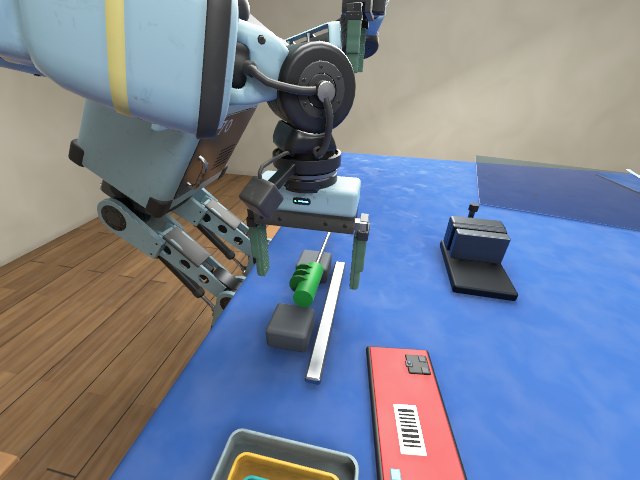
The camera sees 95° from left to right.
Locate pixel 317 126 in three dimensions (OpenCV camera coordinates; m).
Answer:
(-0.002, -0.098, 0.252)

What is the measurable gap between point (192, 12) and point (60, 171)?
95.20 inches

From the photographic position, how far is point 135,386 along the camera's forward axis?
1077mm

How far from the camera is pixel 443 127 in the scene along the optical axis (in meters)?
2.520

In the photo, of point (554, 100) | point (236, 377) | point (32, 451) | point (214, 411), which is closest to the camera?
point (214, 411)

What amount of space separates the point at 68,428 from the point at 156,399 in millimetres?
257

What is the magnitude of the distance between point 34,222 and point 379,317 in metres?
2.340

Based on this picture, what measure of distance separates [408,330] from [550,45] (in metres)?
2.788

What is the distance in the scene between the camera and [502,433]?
10.80 inches

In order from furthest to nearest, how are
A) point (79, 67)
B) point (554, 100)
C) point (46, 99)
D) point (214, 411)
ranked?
point (554, 100), point (46, 99), point (214, 411), point (79, 67)

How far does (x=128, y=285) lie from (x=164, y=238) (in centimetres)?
100.2

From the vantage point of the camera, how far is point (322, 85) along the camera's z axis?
227 mm

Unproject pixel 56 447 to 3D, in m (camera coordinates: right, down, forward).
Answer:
(-0.815, 0.642, 0.902)

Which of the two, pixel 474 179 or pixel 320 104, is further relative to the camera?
pixel 474 179

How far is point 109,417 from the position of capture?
981 mm

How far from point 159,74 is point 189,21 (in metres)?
0.036

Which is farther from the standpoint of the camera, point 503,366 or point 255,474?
point 503,366

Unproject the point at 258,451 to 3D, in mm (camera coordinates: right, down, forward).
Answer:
(-54, 184, 254)

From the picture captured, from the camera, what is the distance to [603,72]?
213.1cm

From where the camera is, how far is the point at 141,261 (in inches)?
68.72

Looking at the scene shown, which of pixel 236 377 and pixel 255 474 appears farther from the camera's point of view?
pixel 236 377

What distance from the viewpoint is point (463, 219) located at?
0.504 meters

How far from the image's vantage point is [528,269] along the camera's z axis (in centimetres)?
50.1
